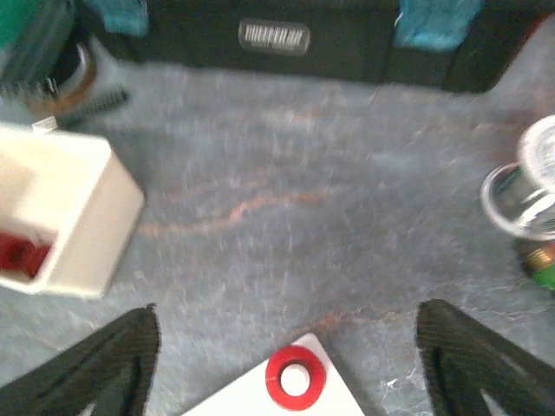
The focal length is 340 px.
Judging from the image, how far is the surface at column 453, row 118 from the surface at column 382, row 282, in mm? 158 mm
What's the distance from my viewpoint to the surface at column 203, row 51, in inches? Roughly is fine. 12 in
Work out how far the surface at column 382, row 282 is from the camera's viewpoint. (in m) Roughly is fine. 0.24 m
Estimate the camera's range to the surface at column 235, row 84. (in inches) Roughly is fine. 13 in
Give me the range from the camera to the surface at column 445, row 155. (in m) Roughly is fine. 0.28 m
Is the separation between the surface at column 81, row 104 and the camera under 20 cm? nope
